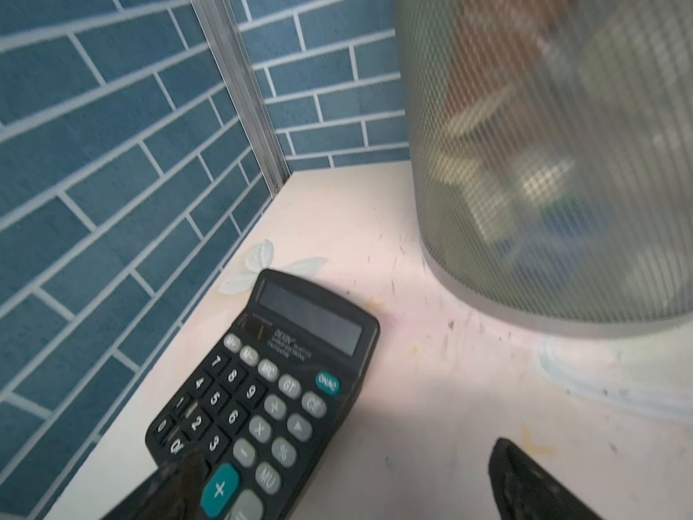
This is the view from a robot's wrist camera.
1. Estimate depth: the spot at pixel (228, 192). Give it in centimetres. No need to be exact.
Around 43 cm.
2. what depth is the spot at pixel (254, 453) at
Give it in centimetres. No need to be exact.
About 16 cm.
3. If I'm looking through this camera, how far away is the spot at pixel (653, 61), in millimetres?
Around 95 mm.
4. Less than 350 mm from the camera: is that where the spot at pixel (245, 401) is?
yes
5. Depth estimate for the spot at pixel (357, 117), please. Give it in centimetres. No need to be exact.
Around 44 cm.
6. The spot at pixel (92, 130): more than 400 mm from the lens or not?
no
